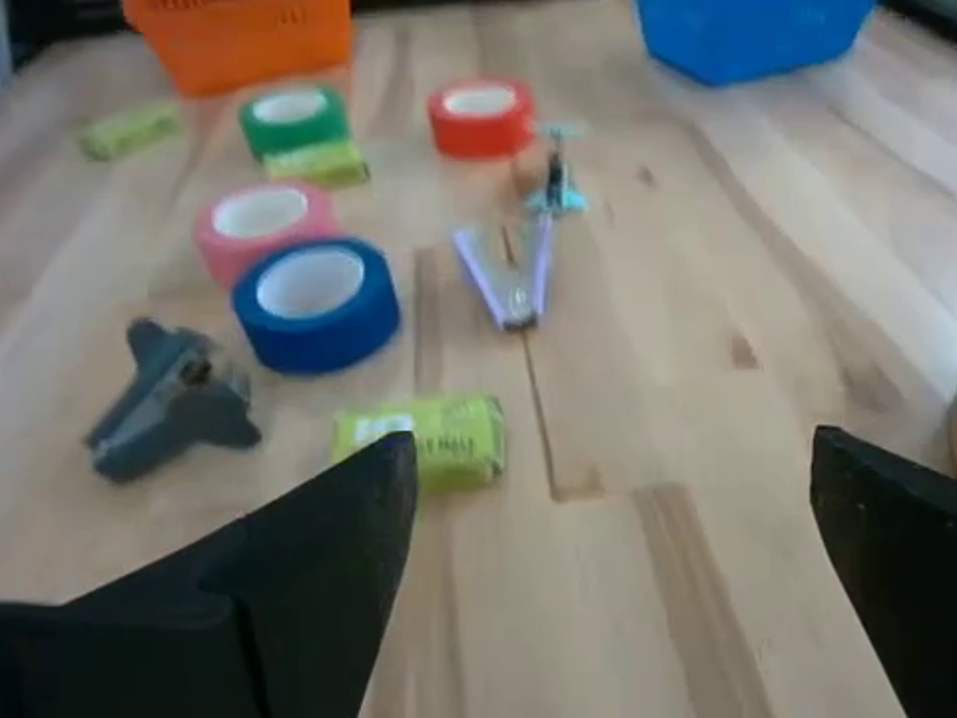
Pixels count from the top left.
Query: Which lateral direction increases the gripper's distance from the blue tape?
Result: right
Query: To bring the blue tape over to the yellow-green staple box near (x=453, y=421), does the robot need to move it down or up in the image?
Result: down
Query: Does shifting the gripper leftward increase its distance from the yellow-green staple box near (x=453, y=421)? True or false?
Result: false
